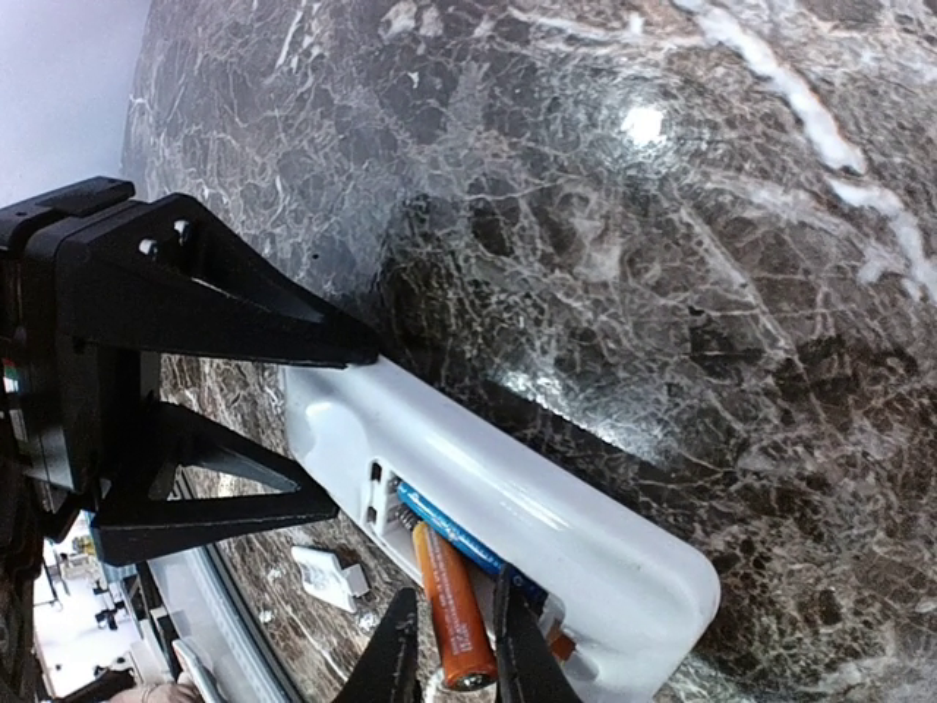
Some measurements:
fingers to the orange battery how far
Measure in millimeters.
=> 3 millimeters.
